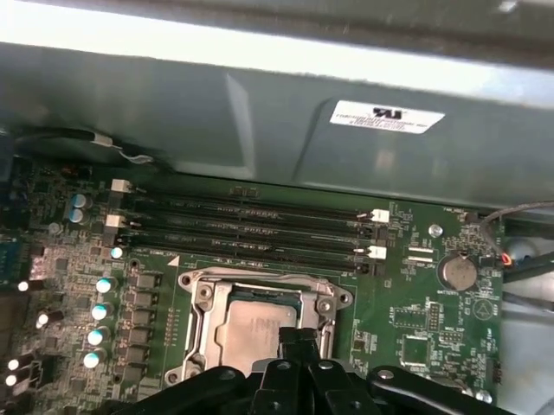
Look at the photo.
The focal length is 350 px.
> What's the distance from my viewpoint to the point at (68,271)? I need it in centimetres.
20.1 cm.
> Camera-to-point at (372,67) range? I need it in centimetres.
About 6.2 cm from the camera.
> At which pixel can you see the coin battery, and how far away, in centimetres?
(456,272), 20.1 cm
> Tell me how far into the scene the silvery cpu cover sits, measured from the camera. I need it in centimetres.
Roughly 19.8 cm.
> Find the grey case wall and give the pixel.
(260,113)
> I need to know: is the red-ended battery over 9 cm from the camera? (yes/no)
I can't see the red-ended battery here.
